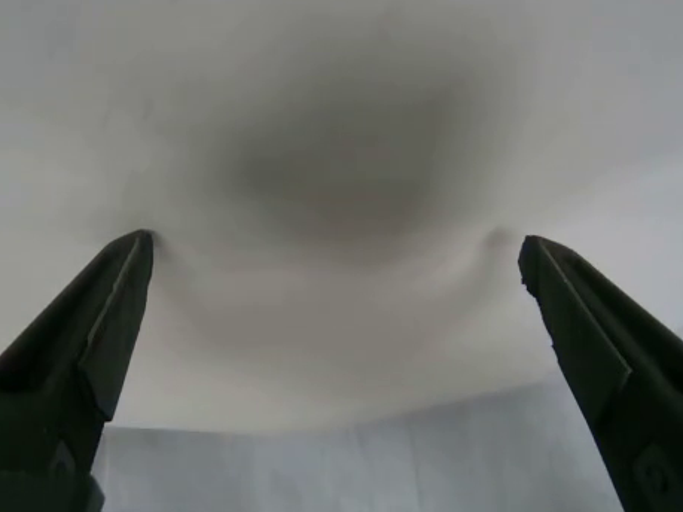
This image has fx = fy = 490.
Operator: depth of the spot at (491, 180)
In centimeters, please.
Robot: 12.6
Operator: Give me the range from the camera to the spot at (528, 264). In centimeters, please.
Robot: 13.3
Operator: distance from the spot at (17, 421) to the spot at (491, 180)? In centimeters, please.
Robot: 11.2
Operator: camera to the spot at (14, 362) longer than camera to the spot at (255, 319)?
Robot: no
